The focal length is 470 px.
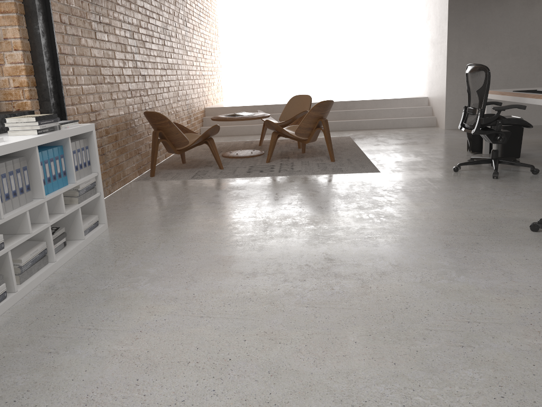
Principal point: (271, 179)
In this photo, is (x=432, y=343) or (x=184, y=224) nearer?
(x=432, y=343)

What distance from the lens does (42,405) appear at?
5.32 feet

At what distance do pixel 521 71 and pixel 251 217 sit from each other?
21.3ft

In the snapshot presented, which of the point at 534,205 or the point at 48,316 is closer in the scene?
the point at 48,316

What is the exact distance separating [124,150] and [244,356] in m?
3.68

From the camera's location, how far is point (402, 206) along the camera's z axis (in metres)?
3.73

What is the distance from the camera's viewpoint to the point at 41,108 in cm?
343

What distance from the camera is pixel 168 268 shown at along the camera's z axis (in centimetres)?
275

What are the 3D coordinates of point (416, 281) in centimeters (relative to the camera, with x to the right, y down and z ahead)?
(75, 52, 242)

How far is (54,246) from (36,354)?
112 cm

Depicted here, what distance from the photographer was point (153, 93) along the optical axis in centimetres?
613

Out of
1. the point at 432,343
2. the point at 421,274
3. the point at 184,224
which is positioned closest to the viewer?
the point at 432,343

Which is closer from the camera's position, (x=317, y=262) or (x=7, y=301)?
(x=7, y=301)

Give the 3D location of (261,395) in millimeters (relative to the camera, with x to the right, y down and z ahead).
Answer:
(-34, 740, 1610)

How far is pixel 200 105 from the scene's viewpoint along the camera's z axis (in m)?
9.04

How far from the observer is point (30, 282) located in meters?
2.54

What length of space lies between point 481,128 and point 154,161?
3.55m

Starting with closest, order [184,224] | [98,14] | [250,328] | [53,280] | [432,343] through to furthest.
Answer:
[432,343] < [250,328] < [53,280] < [184,224] < [98,14]

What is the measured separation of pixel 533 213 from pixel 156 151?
382 cm

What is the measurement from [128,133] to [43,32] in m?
1.89

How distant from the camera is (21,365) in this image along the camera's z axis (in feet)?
6.10

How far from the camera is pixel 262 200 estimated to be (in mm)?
4140

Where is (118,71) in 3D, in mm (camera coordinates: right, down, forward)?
(-1620, -1149, 4973)
